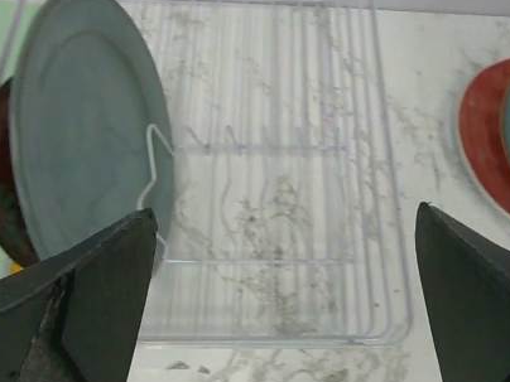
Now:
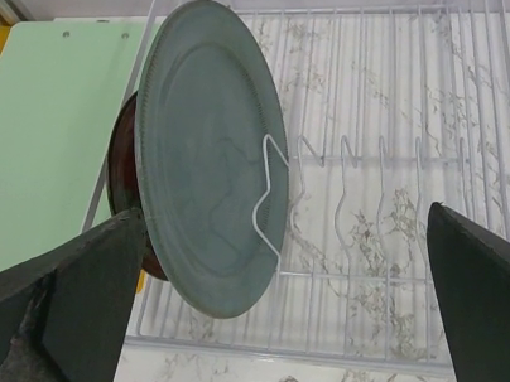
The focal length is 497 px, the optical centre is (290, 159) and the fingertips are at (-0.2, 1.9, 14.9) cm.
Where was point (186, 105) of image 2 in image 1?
[66, 94]
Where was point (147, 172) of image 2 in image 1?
[23, 163]
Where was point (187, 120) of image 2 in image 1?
[67, 110]
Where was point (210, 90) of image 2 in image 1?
[90, 79]
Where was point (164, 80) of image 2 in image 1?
[42, 68]
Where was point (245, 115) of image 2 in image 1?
[128, 104]
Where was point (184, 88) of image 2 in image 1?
[63, 78]
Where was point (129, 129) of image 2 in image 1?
[1, 117]
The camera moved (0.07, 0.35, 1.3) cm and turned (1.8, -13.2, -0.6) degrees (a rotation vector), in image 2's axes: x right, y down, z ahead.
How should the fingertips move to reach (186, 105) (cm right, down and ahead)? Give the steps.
In image 1: (66, 94)
Lens distortion: small
Corrected for the turn = (66, 94) rotated by (-1.8, 13.2, 0.6) degrees = (194, 112)
Disparity in x = 194 - 186 = 8 px, too small to triangulate
Estimated depth ≈ 31.8 cm
Right of the camera = (x - centre x) * depth / focal length = (186 - 290) * 31.8 / 497 = -6.7 cm
Down from the camera = (y - centre y) * depth / focal length = (105 - 159) * 31.8 / 497 = -3.5 cm
Offset = (right, down, depth) - fingertips = (-6.7, -3.5, 31.8) - (-0.2, 1.9, 14.9) = (-6.5, -5.4, 16.9) cm
Between the fingers? no
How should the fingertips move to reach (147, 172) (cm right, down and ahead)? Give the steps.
In image 1: (23, 163)
Lens distortion: small, but the point shifts too little to triangulate reliably
Estimated depth ≈ 25.3 cm
Right of the camera = (x - centre x) * depth / focal length = (147 - 290) * 25.3 / 497 = -7.3 cm
Down from the camera = (y - centre y) * depth / focal length = (172 - 159) * 25.3 / 497 = 0.7 cm
Offset = (right, down, depth) - fingertips = (-7.3, 0.7, 25.3) - (-0.2, 1.9, 14.9) = (-7.1, -1.2, 10.4) cm
Between the fingers? no
